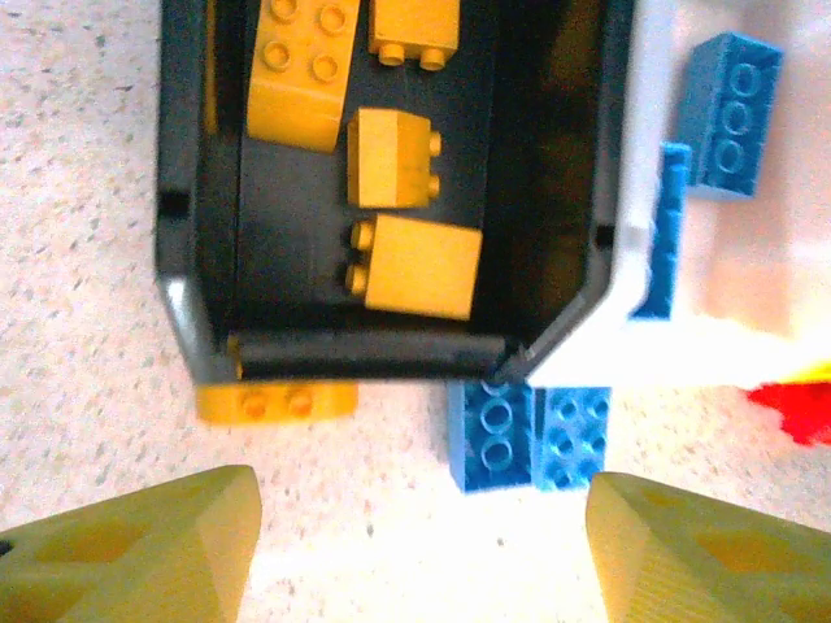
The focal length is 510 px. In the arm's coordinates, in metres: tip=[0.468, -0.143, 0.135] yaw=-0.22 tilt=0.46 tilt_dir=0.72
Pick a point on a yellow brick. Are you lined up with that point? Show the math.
Yellow brick: pixel (420, 29)
Spot straight below the gripper: (356, 390)
Gap right in the picture: about 0.027 m
Gap up in the picture: about 0.126 m
Picture right, in the arm's axes = (cos(yaw), sin(yaw)) = (cos(-0.22), sin(-0.22)) = (0.976, -0.218)
Picture up, in the arm's axes = (-sin(yaw), cos(yaw)) = (0.218, 0.976)
Move = gap right * picture right + gap up * picture up = 0.027 * (0.976, -0.218) + 0.126 * (0.218, 0.976) = (0.054, 0.117) m
Target = tip + move = (0.468, -0.143) + (0.054, 0.117) = (0.522, -0.026) m
Distance to move = sqrt(0.054^2 + 0.117^2) = 0.129 m
Lined up (within 0.02 m)? 0.129 >= 0.02, so no
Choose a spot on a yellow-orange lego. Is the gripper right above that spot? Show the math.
Yellow-orange lego: pixel (304, 35)
Spot straight below the gripper: (356, 390)
Gap right in the picture: about -0.014 m
Gap up in the picture: about 0.117 m
Picture right, in the arm's axes = (cos(yaw), sin(yaw)) = (cos(-0.22), sin(-0.22)) = (0.976, -0.218)
Picture up, in the arm's axes = (-sin(yaw), cos(yaw)) = (0.218, 0.976)
Move = gap right * picture right + gap up * picture up = -0.014 * (0.976, -0.218) + 0.117 * (0.218, 0.976) = (0.012, 0.117) m
Target = tip + move = (0.468, -0.143) + (0.012, 0.117) = (0.480, -0.026) m
Distance to move = sqrt(0.012^2 + 0.117^2) = 0.118 m
Lined up (within 0.02 m)? 0.118 >= 0.02, so no
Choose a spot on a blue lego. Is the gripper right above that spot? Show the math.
Blue lego: pixel (734, 68)
Spot straight below the gripper: (356, 390)
Gap right in the picture: about 0.160 m
Gap up in the picture: about 0.122 m
Picture right, in the arm's axes = (cos(yaw), sin(yaw)) = (cos(-0.22), sin(-0.22)) = (0.976, -0.218)
Picture up, in the arm's axes = (-sin(yaw), cos(yaw)) = (0.218, 0.976)
Move = gap right * picture right + gap up * picture up = 0.160 * (0.976, -0.218) + 0.122 * (0.218, 0.976) = (0.183, 0.084) m
Target = tip + move = (0.468, -0.143) + (0.183, 0.084) = (0.651, -0.059) m
Distance to move = sqrt(0.183^2 + 0.084^2) = 0.201 m
Lined up (within 0.02 m)? 0.201 >= 0.02, so no
